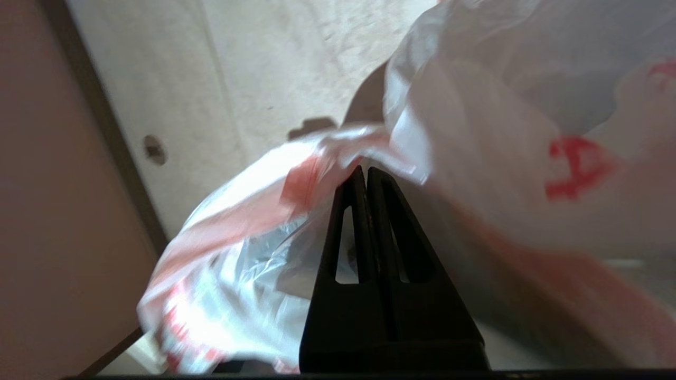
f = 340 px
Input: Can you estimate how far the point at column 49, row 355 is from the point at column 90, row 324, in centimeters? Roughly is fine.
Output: 7
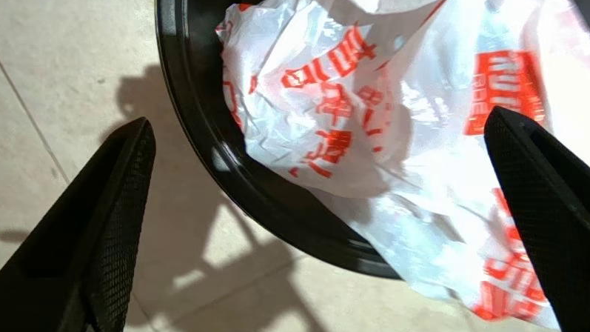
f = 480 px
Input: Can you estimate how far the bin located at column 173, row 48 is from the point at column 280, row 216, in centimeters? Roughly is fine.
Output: 9
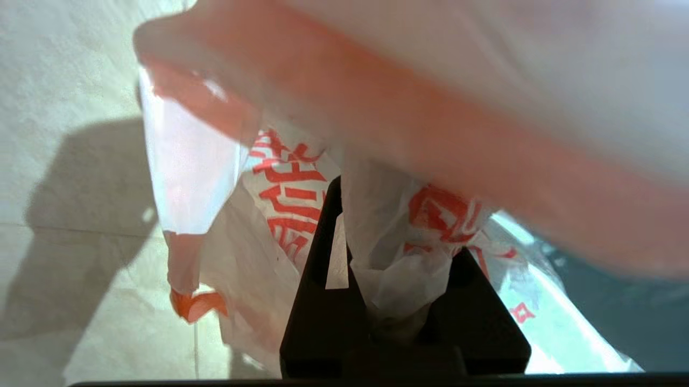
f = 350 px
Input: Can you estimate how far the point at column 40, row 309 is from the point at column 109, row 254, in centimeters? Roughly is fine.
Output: 14
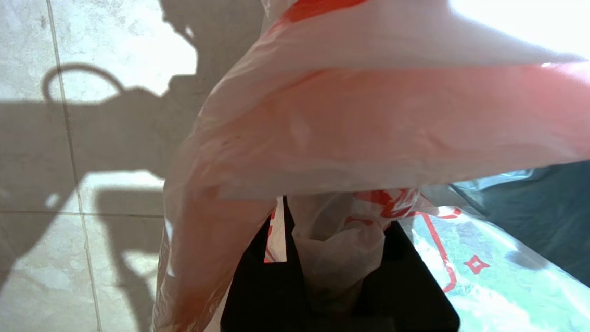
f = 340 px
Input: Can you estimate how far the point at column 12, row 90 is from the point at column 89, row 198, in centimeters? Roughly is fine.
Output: 13
